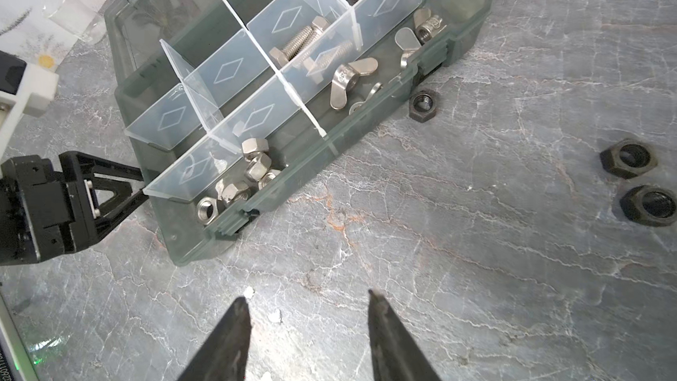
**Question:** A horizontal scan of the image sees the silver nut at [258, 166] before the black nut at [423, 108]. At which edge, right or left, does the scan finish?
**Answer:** right

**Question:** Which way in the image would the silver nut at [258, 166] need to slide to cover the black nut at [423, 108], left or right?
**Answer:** right

